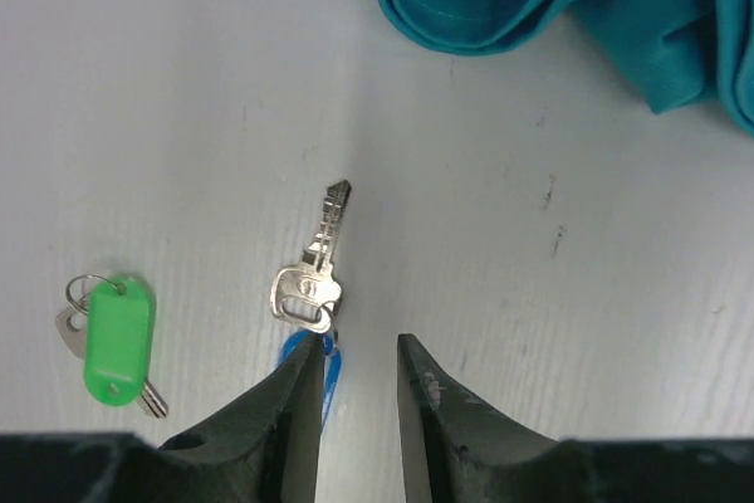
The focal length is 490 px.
Moving sideways, through which edge could the teal cloth at (677, 37) leave the frame only after the longer trip: right or left?
Answer: left
Which border of the frame, left or right, lies furthest from the green tag at (122, 306)?
Answer: right
Gust hitting the green tag at (122, 306) on its centre-facing side: would it move left or right in the photo?
Answer: left
